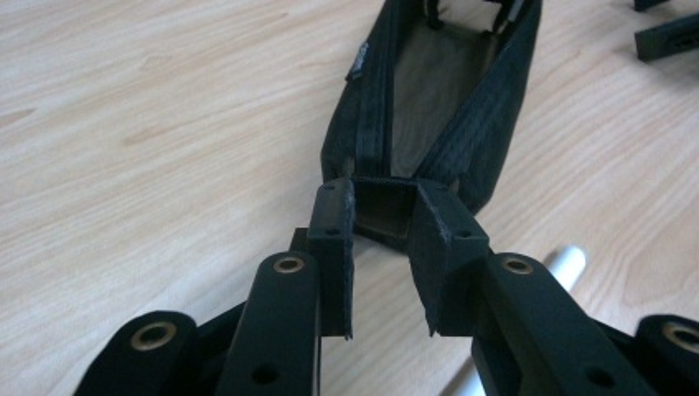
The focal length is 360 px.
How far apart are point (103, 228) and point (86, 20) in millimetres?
178

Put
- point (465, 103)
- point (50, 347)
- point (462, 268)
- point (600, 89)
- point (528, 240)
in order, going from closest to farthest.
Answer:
1. point (462, 268)
2. point (465, 103)
3. point (50, 347)
4. point (528, 240)
5. point (600, 89)

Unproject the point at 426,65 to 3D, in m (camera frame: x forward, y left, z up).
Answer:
(0.249, -0.053, 0.093)

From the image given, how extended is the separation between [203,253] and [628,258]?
215mm

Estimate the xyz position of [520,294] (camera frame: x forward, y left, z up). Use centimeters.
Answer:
(6.4, -3.1, -1.7)

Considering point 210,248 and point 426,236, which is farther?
point 210,248

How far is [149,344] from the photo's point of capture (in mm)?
58

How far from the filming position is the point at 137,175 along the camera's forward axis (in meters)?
0.192

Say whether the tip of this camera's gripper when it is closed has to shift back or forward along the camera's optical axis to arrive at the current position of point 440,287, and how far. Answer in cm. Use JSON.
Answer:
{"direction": "back", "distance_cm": 3.4}

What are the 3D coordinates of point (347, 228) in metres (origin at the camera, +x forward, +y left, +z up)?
(0.082, 0.001, -0.007)

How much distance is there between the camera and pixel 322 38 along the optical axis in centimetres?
26.1

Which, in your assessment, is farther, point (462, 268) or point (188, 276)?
point (188, 276)

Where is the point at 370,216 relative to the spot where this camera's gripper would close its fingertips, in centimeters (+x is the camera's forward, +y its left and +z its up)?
(0.1, 0.3, 0.2)

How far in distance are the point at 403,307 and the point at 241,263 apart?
0.079 metres

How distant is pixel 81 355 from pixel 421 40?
270mm

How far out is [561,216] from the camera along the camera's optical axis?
19.4 centimetres

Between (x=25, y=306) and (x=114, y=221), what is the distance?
48 millimetres

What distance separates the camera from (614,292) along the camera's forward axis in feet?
0.571

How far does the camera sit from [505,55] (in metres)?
0.135

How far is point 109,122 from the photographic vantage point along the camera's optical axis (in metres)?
0.209

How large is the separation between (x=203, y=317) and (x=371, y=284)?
3.02 inches

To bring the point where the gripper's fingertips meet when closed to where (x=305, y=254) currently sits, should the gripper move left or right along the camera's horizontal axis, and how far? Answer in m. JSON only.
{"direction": "left", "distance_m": 0.019}

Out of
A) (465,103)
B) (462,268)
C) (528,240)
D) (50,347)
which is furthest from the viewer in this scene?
(528,240)

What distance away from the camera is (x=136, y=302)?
0.521 feet

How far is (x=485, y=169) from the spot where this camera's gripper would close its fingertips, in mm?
45

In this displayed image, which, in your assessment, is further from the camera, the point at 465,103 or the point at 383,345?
the point at 383,345

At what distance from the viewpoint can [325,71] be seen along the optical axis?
243 mm
